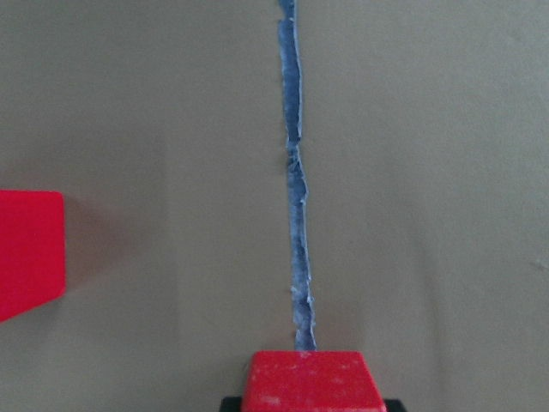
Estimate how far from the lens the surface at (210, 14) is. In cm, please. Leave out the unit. 18.2
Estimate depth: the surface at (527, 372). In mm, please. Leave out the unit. 181
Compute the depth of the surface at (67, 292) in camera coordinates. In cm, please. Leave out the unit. 18.8
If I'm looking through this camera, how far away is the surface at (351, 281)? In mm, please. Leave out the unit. 183
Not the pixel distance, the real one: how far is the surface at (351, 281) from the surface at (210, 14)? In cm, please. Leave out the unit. 13.9
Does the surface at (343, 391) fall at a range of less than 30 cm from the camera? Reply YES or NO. YES.
